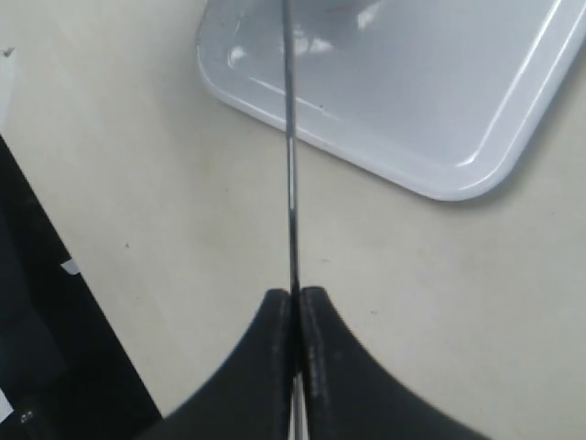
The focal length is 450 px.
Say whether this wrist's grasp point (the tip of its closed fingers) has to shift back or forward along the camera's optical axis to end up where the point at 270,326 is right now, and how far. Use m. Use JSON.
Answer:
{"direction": "back", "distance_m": 0.026}

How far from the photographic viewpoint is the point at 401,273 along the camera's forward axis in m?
0.251

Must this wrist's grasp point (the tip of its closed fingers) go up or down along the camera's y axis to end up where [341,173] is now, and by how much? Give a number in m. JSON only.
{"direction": "up", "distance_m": 0.050}

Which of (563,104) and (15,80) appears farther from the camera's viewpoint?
(15,80)

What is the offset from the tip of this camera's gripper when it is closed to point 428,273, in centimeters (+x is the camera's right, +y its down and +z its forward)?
(7.3, 0.5, 12.5)

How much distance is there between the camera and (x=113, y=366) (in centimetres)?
43.6

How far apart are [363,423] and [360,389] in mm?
10

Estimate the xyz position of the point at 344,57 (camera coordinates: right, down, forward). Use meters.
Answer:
(0.030, -0.082, 0.258)

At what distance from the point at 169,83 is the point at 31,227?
23.3cm

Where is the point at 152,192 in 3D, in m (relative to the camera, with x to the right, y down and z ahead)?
(-0.097, -0.007, 0.316)

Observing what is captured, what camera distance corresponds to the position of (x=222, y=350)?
0.976ft

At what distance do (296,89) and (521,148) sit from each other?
127mm

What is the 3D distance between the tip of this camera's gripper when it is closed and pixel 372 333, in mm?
151

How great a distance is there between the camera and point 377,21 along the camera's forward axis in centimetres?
25.0

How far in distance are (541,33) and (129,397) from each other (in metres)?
0.420

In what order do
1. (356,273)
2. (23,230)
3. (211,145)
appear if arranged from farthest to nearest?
(23,230)
(211,145)
(356,273)

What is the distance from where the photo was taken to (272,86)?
276 millimetres

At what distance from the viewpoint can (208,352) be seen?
30.2 centimetres

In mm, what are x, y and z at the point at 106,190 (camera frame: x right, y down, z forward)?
(-136, -8, 333)

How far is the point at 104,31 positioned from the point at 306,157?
0.597 feet

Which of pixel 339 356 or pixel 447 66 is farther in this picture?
pixel 447 66

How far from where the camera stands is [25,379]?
0.475m

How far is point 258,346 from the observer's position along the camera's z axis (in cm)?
8.6

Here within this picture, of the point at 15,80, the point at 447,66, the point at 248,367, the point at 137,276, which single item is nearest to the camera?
the point at 248,367

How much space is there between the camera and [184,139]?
305 millimetres

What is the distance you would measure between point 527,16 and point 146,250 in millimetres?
269

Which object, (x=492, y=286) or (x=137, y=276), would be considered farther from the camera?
(x=137, y=276)
